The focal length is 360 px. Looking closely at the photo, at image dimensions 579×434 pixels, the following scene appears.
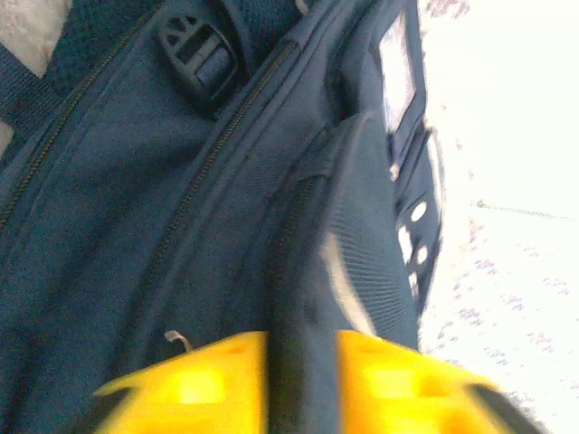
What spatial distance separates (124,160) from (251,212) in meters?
0.060

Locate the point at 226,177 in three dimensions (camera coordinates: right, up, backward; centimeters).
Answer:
(-2.7, 1.6, -14.3)

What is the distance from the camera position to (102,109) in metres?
0.146

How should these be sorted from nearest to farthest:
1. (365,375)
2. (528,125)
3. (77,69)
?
1. (365,375)
2. (77,69)
3. (528,125)

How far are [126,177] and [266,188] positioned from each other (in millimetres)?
62

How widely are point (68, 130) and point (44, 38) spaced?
0.201 ft

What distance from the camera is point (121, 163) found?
15.2 cm

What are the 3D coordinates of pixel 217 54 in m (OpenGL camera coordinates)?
(-0.038, 0.080, -0.174)

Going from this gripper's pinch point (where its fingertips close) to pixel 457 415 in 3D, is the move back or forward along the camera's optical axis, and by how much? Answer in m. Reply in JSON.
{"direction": "back", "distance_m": 0.036}

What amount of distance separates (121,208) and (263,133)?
0.070 m

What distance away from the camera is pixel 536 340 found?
0.669 meters

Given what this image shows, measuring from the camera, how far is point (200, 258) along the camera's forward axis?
13.6 cm

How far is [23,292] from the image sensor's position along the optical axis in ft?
0.426

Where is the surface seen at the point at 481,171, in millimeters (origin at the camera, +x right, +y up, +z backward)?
(361, 89, -678)

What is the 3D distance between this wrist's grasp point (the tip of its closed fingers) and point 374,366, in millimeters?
28

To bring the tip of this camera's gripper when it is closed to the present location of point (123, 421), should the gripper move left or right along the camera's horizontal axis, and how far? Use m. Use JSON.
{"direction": "left", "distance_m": 0.028}

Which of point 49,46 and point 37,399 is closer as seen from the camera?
point 37,399

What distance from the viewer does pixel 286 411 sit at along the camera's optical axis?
8.2 centimetres

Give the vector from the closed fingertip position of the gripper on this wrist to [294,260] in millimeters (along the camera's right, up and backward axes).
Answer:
(-1, 20, -29)

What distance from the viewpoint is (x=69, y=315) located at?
13.7 cm

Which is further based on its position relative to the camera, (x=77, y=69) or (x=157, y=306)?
(x=77, y=69)

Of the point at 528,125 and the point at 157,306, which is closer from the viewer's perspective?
the point at 157,306

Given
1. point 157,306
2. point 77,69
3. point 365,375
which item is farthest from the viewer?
point 77,69

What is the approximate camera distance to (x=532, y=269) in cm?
71.6

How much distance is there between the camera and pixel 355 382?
0.067 meters

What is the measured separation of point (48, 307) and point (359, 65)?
0.631ft

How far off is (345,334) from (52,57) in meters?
0.181
